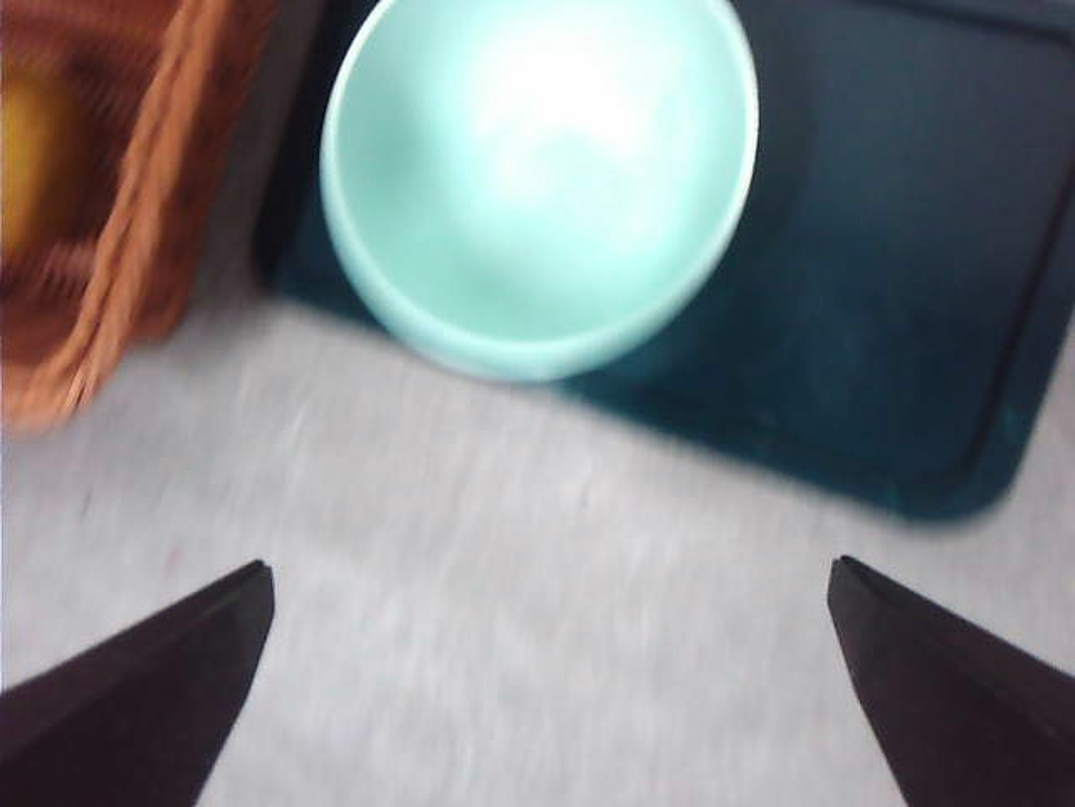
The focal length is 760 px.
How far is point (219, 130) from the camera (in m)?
0.266
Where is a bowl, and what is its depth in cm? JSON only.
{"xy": [538, 177], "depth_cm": 25.4}
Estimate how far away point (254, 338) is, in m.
0.284
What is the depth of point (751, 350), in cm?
24.4
